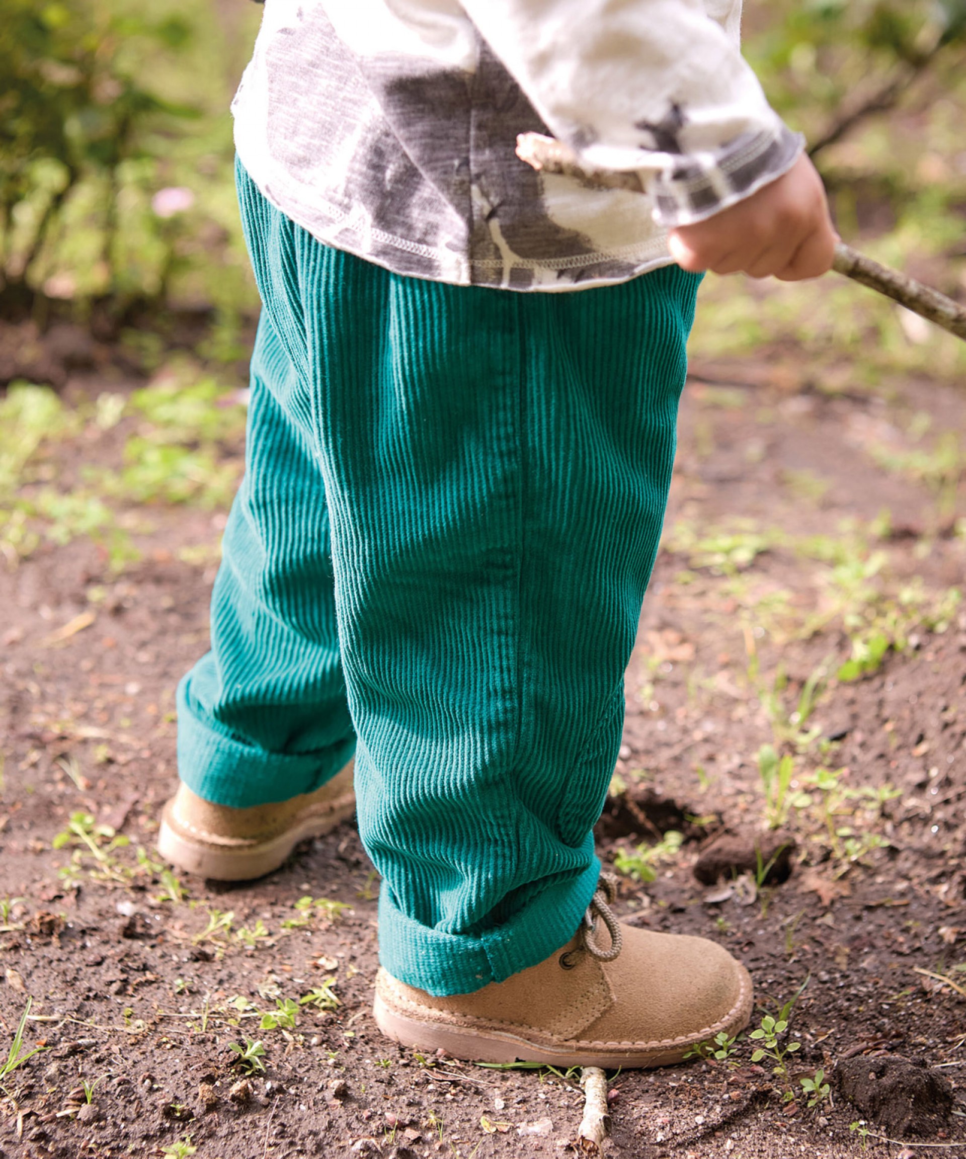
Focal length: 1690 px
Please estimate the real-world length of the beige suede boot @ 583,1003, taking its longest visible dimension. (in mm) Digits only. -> 175
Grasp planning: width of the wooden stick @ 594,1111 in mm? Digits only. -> 11
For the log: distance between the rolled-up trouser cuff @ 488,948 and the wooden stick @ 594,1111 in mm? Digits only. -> 87
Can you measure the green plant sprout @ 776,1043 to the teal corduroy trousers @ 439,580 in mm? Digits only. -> 295
